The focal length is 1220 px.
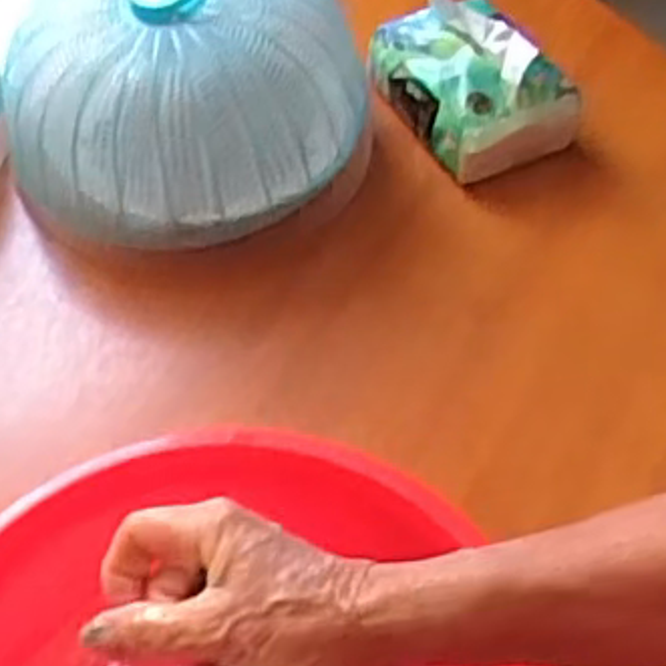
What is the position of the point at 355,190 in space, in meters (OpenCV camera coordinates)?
(0.015, -0.094, 0.797)

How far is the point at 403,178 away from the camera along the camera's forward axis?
822 millimetres

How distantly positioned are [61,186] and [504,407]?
306 mm

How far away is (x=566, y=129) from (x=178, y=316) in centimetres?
30.7

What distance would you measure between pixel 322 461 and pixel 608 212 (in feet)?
1.089

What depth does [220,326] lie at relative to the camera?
0.751 metres

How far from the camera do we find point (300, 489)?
593 mm

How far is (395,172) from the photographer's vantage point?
0.827 m

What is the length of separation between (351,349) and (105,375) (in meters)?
0.147

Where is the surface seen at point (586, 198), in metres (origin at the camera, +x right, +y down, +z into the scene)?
(0.175, -0.093, 0.832)

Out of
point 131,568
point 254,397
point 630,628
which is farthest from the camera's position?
point 254,397

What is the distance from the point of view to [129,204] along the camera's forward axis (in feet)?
2.498

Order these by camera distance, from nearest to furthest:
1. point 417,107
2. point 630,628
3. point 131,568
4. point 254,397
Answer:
1. point 630,628
2. point 131,568
3. point 254,397
4. point 417,107

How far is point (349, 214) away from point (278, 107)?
0.270ft

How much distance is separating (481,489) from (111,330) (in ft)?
0.795

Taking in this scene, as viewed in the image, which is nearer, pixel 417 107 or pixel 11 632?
pixel 11 632

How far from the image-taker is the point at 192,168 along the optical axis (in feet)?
2.497

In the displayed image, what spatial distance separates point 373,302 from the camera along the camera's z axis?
75.6 cm

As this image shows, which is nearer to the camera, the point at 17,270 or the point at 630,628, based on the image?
the point at 630,628

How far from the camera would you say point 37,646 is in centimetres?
56.3

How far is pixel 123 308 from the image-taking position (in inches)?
29.84

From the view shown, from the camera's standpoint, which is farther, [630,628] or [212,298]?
[212,298]

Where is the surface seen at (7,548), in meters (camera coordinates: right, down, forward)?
(-0.145, 0.095, 0.560)
